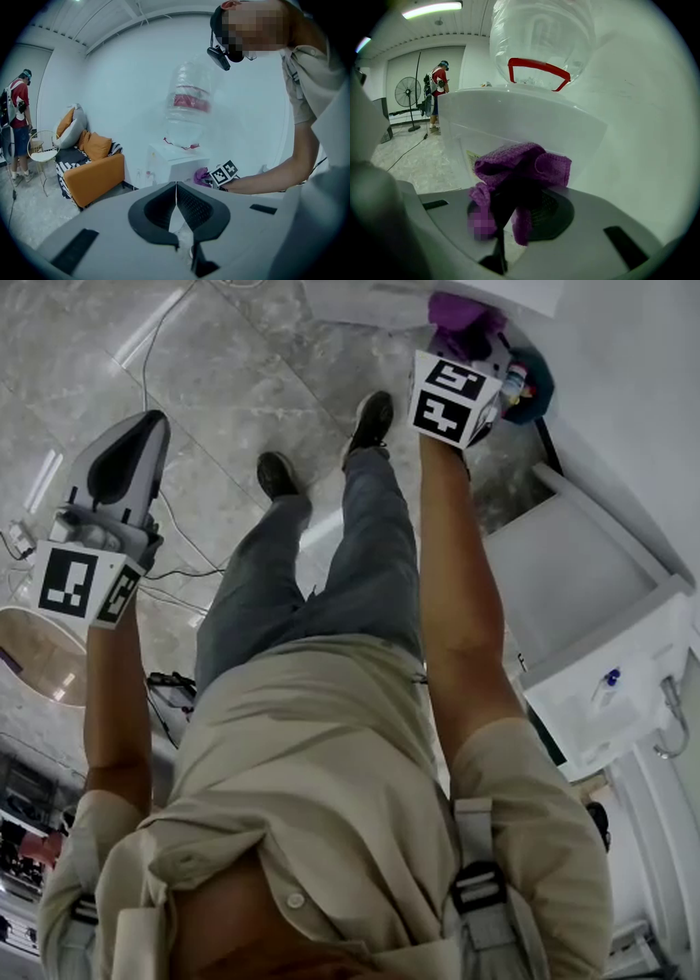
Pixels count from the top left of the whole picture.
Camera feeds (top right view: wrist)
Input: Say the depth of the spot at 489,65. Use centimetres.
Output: 204.0 centimetres.
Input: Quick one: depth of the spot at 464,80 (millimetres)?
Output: 1958 millimetres.
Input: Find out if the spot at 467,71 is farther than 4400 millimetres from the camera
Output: No.
